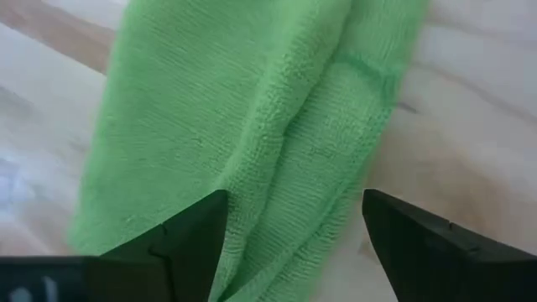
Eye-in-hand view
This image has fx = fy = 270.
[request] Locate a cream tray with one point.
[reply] The camera can't see the cream tray from here.
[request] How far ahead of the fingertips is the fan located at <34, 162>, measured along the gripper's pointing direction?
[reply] The camera can't see the fan from here.
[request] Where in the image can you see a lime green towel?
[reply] <251, 126>
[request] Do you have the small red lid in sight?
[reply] no
